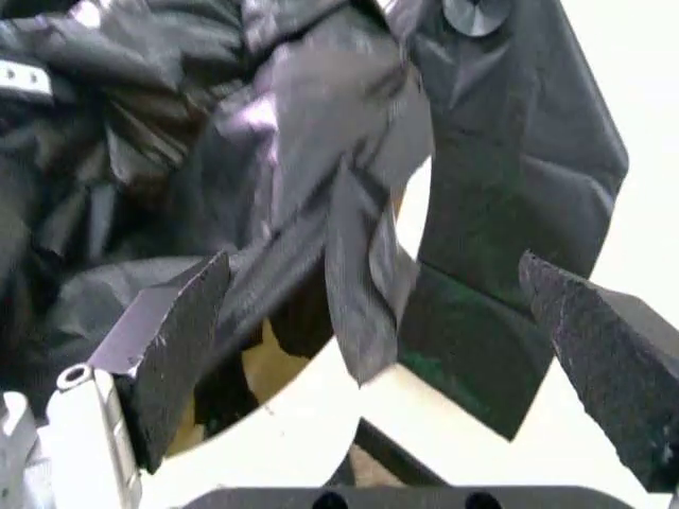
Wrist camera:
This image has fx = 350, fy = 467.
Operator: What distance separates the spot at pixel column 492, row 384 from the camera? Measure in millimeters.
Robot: 392 mm.
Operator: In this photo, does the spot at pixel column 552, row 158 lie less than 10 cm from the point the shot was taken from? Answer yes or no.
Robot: No.
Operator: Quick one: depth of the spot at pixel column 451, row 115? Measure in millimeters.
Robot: 326 mm.
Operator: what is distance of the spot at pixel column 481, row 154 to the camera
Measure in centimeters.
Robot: 32.4 cm.
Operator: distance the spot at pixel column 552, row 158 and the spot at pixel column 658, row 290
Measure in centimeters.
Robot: 12.7 cm.
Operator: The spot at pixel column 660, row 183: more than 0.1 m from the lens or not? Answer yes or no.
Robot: Yes.
